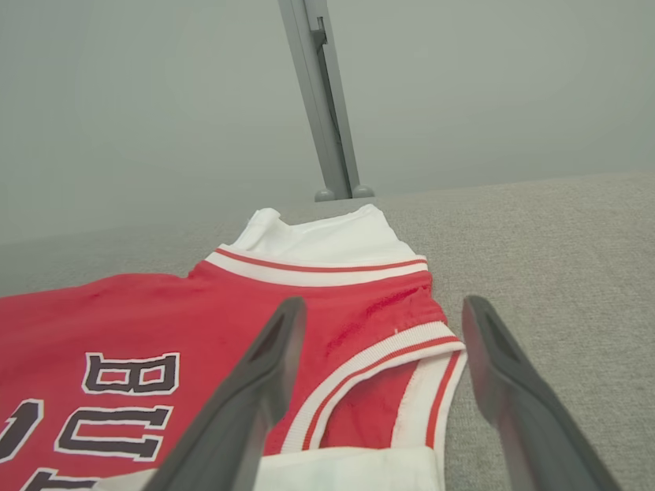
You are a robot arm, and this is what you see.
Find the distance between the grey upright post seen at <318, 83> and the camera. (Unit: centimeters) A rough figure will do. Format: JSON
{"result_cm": 65}

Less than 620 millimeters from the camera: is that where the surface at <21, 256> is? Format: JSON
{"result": true}

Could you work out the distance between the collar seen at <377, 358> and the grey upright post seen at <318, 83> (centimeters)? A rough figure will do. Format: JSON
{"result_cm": 56}

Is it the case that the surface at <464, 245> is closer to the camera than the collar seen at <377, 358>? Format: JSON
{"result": false}

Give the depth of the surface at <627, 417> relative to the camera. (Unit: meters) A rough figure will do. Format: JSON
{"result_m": 0.14}

